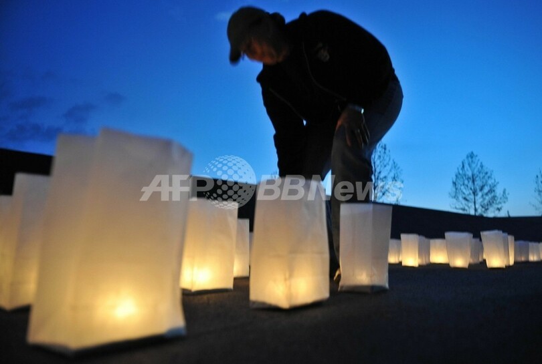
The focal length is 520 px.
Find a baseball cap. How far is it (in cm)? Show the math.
Position in the image: (241, 29)
Edge pixels: (229, 61), (251, 7)
Apparent span = √((251 − 229)² + (61 − 7)²) = 58 px
Real span ≈ 25.0 cm
Depth = focal length × real span ÷ apparent span = 520 × 25.0 ÷ 58 = 224.1 cm
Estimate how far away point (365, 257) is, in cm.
236.2
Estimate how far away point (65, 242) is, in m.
1.419
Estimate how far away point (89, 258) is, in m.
1.403
